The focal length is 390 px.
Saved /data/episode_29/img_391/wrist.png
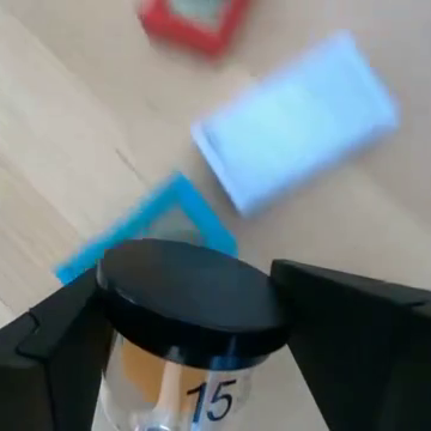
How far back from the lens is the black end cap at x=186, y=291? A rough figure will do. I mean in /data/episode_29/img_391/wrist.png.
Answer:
9 cm
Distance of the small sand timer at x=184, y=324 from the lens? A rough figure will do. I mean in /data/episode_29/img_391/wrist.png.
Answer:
7 cm
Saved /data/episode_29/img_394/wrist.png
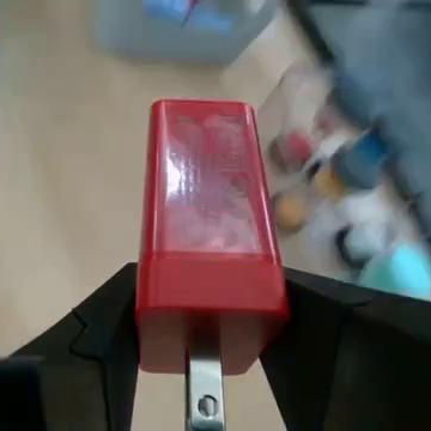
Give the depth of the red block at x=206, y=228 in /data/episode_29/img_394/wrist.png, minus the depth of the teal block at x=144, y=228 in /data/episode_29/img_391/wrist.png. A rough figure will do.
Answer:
-7 cm
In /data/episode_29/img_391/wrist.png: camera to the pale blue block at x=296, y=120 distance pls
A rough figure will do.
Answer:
13 cm
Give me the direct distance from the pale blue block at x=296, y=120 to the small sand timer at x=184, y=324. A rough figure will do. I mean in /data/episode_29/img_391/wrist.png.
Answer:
9 cm
